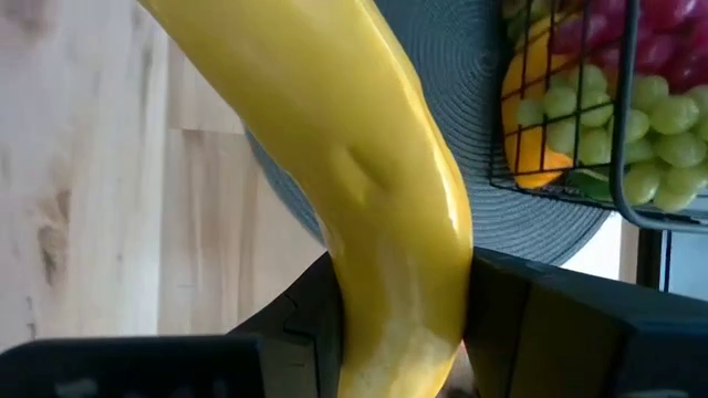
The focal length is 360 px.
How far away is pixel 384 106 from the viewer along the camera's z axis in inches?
2.82

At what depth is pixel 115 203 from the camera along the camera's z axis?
0.198m

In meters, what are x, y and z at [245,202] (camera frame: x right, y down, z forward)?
(-0.072, 0.002, 0.222)

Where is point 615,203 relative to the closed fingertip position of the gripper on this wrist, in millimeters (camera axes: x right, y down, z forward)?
(100, -17, 46)

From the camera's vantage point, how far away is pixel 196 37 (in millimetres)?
67

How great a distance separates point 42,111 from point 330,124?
0.648ft

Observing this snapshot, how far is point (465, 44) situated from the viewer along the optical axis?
27.1cm

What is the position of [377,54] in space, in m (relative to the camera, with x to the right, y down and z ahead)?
(0.003, -0.028, 0.069)

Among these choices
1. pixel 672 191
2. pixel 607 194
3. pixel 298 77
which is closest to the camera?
pixel 298 77

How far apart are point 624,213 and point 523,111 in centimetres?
9.3

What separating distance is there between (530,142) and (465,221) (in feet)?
0.553

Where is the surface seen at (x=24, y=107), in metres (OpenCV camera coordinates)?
(-0.173, -0.047, 0.182)

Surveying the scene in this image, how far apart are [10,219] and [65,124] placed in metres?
0.055

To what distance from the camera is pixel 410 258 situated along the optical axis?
82mm

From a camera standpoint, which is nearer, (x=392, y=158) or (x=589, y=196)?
(x=392, y=158)

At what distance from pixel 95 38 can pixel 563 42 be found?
0.857 feet

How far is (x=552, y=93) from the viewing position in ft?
0.660

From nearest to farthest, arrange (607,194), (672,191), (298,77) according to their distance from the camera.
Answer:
(298,77) → (672,191) → (607,194)

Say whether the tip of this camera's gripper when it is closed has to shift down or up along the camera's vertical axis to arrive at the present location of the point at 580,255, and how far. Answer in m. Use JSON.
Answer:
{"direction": "down", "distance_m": 0.032}

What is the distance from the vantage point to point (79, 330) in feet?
0.638

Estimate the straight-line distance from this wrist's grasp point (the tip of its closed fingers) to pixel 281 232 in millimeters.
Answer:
136

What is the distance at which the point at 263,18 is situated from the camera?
0.064 meters

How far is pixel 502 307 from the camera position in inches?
2.72

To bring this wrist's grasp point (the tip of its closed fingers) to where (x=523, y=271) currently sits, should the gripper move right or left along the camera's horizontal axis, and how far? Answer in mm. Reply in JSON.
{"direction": "right", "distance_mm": 21}

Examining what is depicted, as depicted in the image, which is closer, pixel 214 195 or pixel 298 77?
pixel 298 77

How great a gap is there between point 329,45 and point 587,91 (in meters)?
0.182
